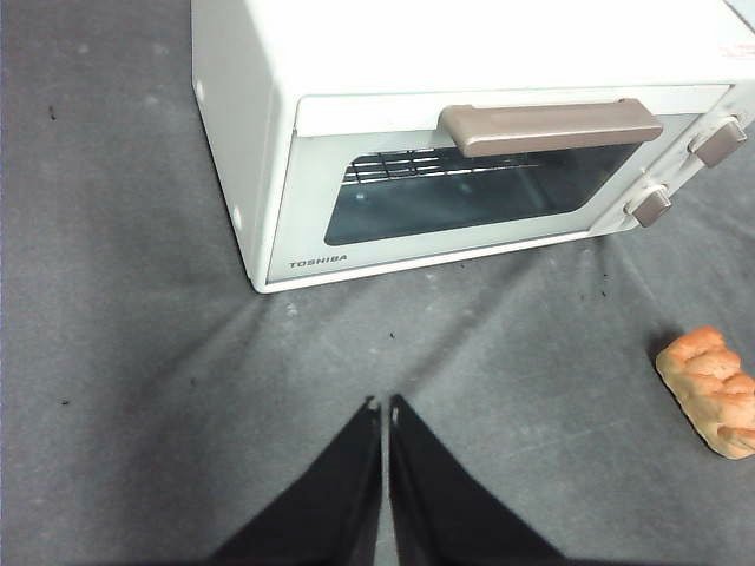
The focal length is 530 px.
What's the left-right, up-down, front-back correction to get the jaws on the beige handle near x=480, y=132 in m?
0.045 m to the right / 0.049 m up / 0.152 m forward.
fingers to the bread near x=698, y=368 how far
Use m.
0.386 m.
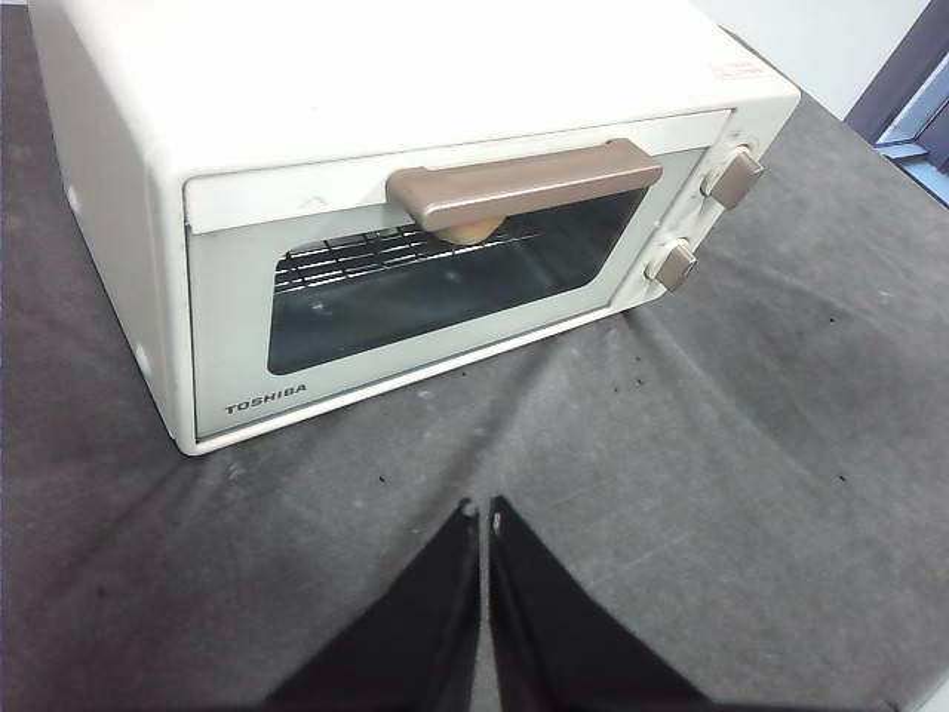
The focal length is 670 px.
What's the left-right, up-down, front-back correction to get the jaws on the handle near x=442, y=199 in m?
0.016 m to the left / 0.038 m up / 0.144 m forward.
